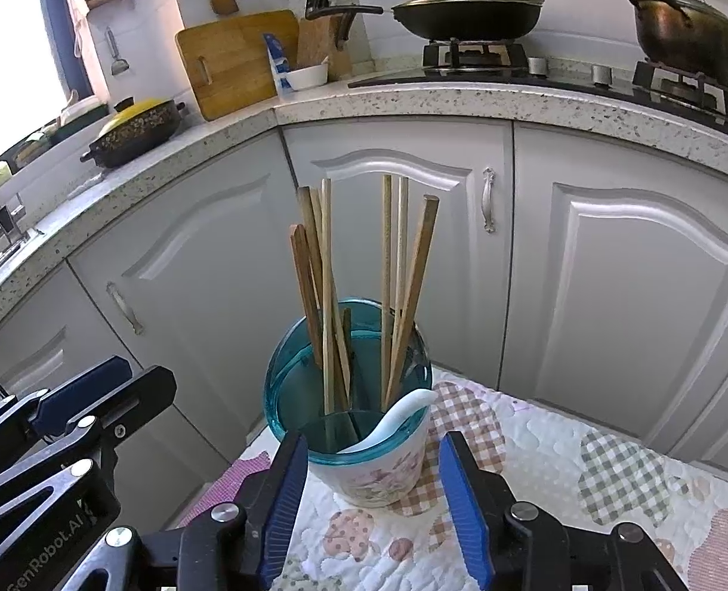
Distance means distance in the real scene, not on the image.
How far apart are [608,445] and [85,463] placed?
38.7 centimetres

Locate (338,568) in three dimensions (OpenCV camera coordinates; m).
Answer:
(-0.022, 0.225, 0.244)

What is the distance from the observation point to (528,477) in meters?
0.28

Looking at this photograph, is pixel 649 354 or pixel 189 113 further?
pixel 189 113

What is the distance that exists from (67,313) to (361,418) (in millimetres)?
487

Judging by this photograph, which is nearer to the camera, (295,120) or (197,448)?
(295,120)

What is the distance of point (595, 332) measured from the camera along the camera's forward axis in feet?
1.79

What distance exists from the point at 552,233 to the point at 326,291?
15.76 inches

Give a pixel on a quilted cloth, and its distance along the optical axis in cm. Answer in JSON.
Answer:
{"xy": [603, 492], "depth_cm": 24.2}

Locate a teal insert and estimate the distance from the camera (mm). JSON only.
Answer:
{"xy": [296, 396], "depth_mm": 275}

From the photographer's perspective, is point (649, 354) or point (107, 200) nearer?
point (107, 200)

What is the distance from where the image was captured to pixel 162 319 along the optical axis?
582 millimetres

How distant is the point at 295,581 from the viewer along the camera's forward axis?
0.24m

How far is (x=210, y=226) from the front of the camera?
0.62m

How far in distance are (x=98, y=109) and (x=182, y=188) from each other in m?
0.66

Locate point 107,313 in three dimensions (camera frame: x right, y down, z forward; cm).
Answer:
(-41.2, 1.3, 48.8)

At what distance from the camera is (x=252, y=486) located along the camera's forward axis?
0.09m

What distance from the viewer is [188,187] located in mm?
563

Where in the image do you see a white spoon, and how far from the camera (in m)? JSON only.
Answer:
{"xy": [400, 409], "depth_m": 0.217}

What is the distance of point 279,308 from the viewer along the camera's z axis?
829mm
